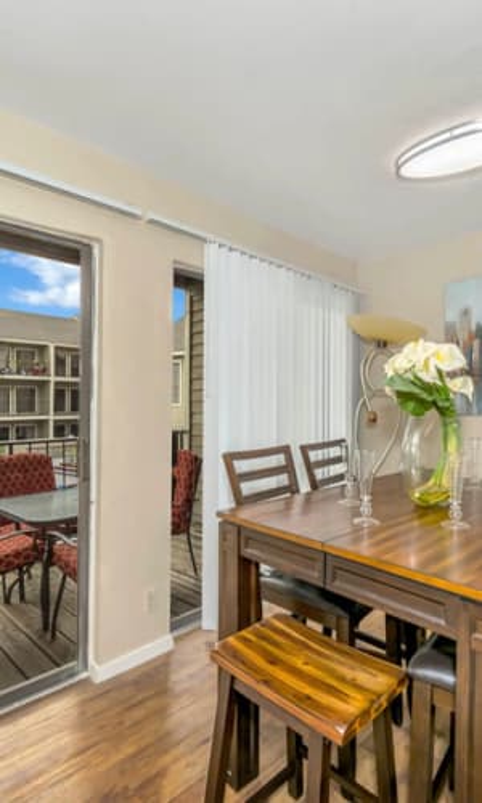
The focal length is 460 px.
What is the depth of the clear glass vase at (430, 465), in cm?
180.6
